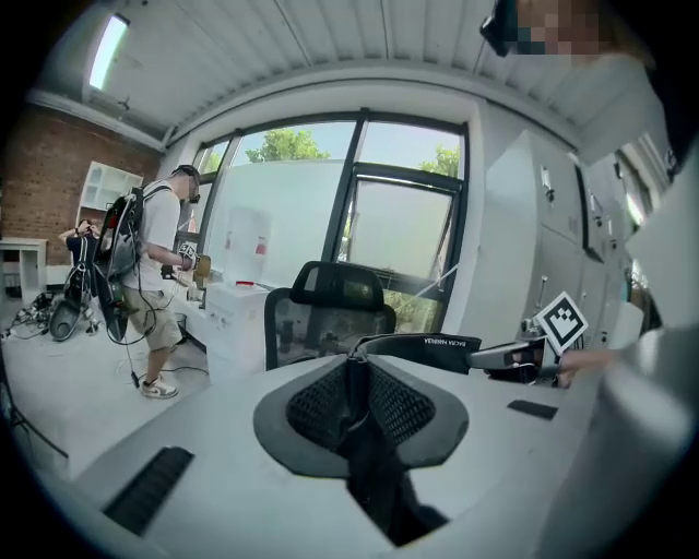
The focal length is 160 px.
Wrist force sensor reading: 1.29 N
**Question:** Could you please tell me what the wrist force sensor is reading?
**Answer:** It reads 1.29 N.

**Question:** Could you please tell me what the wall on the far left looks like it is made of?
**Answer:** It looks like a wall of reddish-brown bricks.

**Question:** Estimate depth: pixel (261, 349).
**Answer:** The depth is 100.0 cm.

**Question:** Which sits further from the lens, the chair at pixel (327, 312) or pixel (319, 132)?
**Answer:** Pixel (319, 132) sits farther back.

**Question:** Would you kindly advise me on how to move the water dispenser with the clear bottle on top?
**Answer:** Please keep it upright and move it slowly, as the bottle on top could tip or spill.

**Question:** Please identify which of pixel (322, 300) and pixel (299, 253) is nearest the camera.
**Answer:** Pixel (322, 300) is the nearer one.

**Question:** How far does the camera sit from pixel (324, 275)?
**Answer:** Estimated at 58.9 cm.

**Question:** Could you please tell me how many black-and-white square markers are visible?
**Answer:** There is one black-and-white square marker in view.

